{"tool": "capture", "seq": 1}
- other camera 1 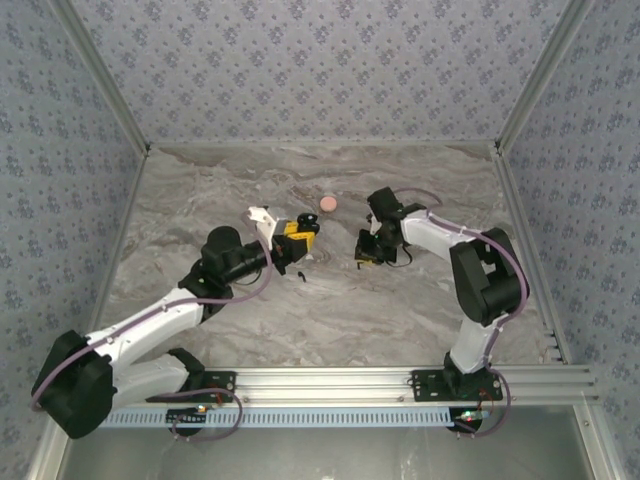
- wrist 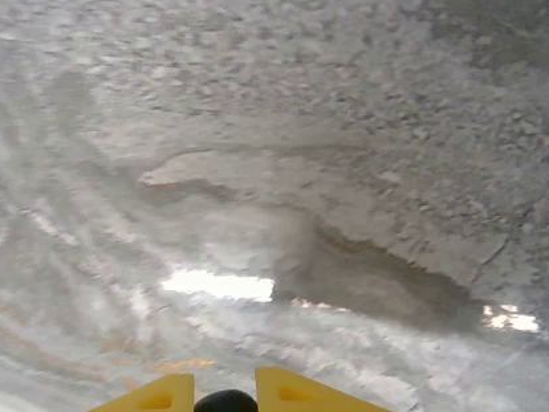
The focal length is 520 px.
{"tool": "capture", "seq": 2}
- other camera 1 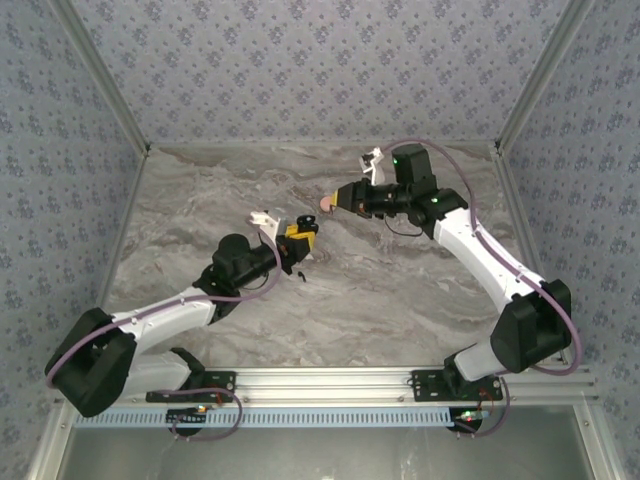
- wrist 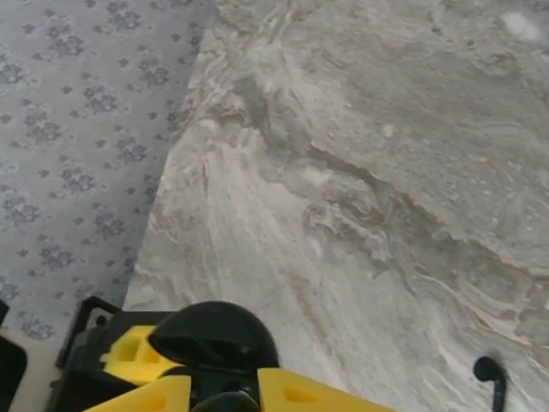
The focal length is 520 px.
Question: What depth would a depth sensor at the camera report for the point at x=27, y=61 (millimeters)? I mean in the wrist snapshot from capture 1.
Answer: Roughly 109mm from the viewpoint.

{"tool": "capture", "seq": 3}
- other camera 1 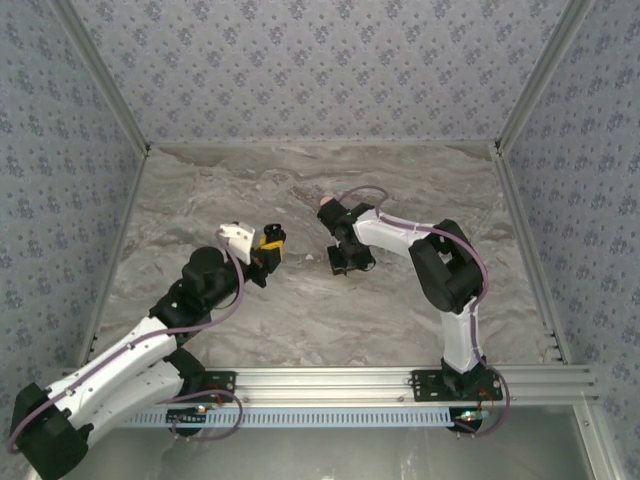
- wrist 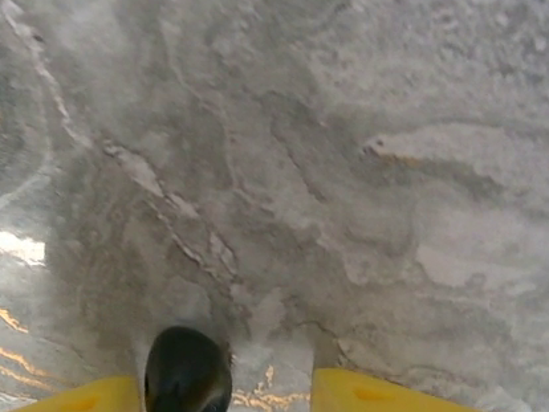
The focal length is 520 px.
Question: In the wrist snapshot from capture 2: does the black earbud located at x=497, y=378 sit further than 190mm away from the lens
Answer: yep

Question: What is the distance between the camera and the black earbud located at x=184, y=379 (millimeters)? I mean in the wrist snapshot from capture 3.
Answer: 81mm, roughly.

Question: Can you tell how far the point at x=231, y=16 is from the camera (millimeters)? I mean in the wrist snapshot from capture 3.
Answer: The point at x=231, y=16 sits about 69mm away.

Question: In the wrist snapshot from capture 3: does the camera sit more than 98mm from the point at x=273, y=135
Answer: nope

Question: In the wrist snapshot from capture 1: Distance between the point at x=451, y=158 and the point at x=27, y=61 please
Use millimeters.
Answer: They're about 90mm apart.

